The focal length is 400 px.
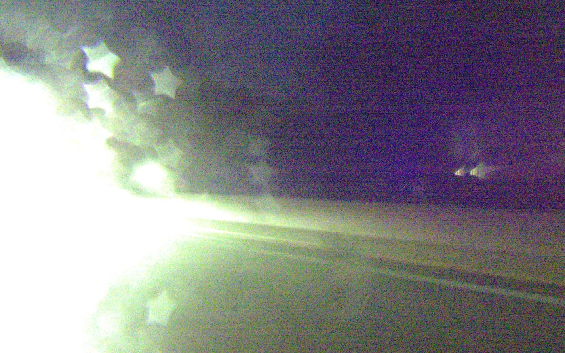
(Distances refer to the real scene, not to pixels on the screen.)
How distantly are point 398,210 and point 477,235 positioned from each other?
1.26 meters

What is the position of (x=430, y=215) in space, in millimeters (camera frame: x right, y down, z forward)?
(2357, 604, 6307)

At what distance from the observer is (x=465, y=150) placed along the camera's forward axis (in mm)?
32436

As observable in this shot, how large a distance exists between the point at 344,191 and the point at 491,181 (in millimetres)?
2856

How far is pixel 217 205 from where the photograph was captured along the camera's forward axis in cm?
967

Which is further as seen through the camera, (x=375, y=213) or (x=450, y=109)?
(x=450, y=109)

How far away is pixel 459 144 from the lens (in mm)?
32951

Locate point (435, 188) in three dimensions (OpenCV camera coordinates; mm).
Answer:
(2970, 219, 7690)

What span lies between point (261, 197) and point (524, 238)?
507 centimetres

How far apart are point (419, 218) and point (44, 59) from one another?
5.85 m

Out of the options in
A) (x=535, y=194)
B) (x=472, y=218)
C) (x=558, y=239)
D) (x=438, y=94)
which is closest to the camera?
(x=558, y=239)

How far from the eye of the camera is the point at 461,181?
8.11m

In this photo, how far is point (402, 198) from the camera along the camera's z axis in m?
6.72

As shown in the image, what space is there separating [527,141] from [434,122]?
7.46 m

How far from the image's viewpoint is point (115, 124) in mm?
3817

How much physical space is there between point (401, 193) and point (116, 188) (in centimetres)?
969

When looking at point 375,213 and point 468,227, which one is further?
point 375,213

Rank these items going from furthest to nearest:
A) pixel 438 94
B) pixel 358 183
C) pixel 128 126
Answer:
pixel 438 94
pixel 358 183
pixel 128 126

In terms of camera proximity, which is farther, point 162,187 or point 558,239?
point 162,187

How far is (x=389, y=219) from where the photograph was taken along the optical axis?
6754 mm

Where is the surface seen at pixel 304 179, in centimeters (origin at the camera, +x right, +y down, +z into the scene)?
(57, 8, 1013)

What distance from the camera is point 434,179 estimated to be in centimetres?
834

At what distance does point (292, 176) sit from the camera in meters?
10.8
